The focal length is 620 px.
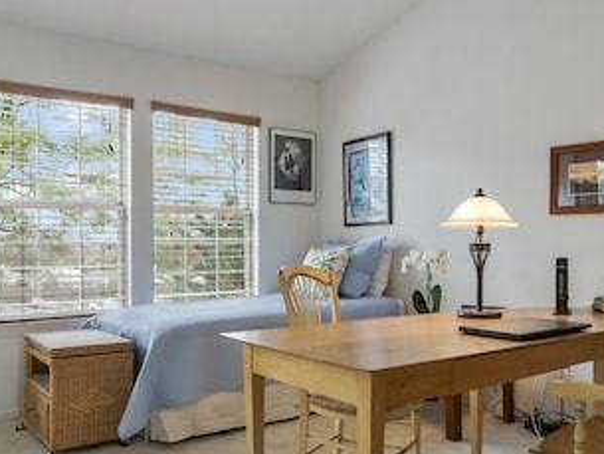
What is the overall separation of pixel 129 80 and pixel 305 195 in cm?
161

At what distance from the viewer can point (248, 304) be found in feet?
12.6

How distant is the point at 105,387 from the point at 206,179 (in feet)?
6.07

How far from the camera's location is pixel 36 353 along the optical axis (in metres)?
3.29

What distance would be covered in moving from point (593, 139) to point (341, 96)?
2.12m

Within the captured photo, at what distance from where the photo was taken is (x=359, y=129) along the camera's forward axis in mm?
4772

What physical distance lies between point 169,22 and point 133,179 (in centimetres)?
103

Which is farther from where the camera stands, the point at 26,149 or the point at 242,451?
the point at 26,149

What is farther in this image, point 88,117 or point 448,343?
point 88,117

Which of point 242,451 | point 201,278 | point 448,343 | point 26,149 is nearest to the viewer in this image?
point 448,343

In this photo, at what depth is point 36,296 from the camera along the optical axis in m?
3.82

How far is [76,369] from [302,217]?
7.76 feet

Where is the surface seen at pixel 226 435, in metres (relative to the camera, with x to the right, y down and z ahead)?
(-0.41, 1.13, 3.34)

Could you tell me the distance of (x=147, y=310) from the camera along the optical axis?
148 inches

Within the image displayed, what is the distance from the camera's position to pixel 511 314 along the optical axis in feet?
8.81

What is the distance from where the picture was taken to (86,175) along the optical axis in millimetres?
4036

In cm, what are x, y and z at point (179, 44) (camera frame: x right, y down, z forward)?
(-83, -123, 428)

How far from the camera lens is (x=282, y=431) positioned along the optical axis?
343 centimetres

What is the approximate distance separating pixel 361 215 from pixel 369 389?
317 centimetres

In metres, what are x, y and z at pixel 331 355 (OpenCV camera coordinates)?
(0.08, 0.37, 1.77)

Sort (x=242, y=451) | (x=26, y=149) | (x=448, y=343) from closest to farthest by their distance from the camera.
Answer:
(x=448, y=343)
(x=242, y=451)
(x=26, y=149)

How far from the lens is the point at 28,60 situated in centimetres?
383

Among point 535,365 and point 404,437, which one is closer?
point 535,365
